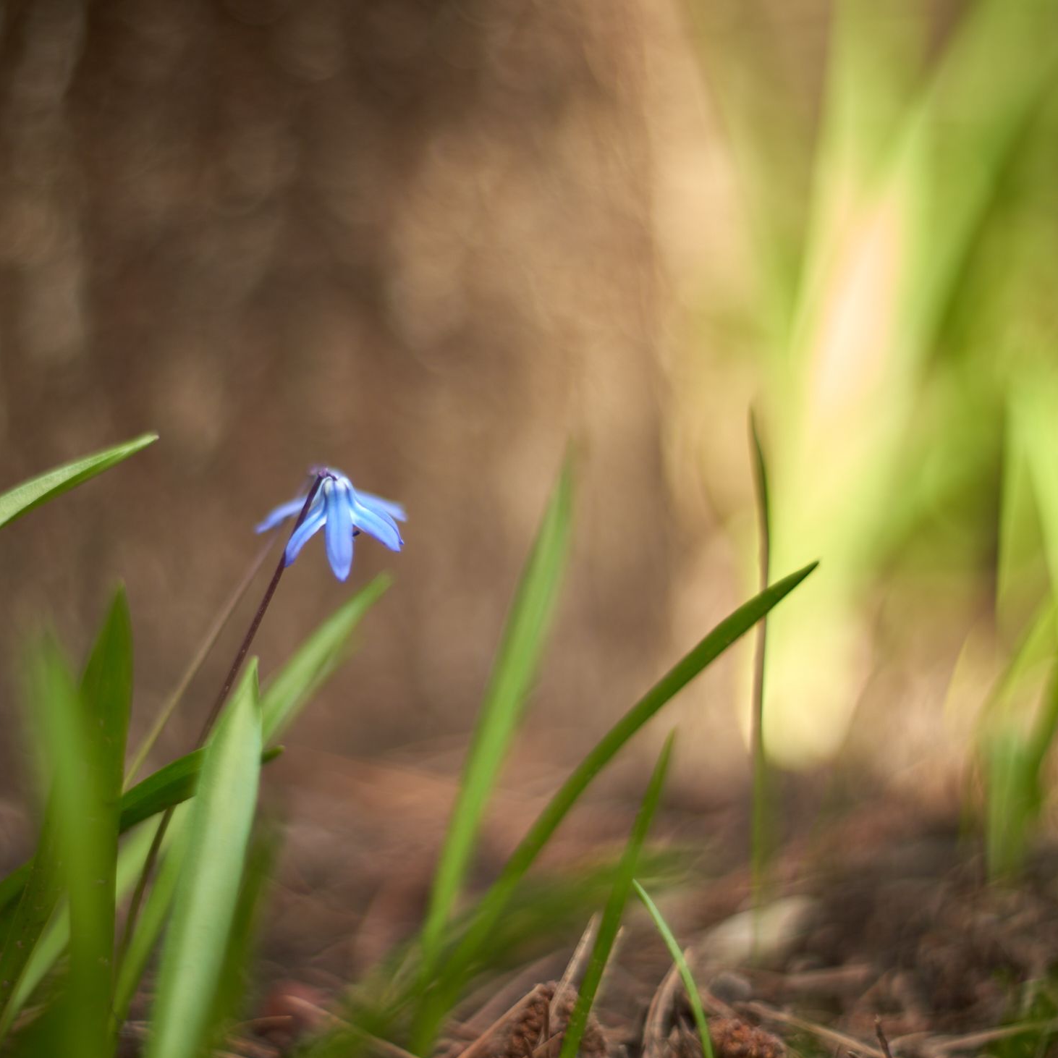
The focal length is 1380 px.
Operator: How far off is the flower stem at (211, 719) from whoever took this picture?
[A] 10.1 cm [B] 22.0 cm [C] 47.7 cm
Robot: B
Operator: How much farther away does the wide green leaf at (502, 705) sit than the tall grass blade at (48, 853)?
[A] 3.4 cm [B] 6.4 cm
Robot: B
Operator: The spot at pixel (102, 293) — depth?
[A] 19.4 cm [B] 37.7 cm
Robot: B
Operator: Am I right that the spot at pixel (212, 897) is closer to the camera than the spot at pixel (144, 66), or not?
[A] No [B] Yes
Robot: B
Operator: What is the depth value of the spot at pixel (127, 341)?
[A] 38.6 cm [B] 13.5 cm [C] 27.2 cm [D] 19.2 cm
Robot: A
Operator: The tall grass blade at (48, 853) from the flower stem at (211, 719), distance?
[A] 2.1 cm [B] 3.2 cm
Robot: B
